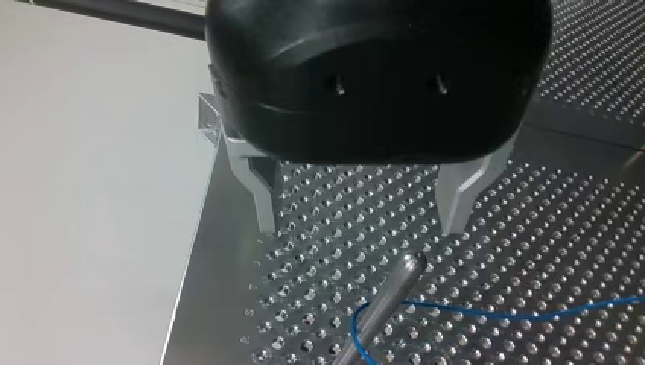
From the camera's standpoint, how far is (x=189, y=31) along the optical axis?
0.579 m

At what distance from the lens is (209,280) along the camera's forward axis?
340mm

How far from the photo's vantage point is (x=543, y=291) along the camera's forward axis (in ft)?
1.328

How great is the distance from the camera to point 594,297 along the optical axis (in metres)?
0.414

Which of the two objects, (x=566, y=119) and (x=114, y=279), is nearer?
(x=114, y=279)

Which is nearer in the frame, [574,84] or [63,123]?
[63,123]

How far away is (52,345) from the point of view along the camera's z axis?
0.959 ft

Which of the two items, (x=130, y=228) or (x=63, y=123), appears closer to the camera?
(x=130, y=228)

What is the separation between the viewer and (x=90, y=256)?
33.6 cm

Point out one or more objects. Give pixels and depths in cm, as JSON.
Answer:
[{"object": "post", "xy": [384, 298], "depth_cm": 21.9}]

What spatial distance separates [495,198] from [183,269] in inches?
11.96

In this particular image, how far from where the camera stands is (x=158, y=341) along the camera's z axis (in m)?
0.307

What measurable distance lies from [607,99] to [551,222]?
289 millimetres

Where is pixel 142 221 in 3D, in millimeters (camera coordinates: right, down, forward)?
(-146, 19, 366)

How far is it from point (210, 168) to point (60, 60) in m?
0.217

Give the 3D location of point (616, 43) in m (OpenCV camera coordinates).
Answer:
(0.472, -0.251, 0.755)

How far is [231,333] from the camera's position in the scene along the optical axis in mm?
319

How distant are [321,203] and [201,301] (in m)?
0.135
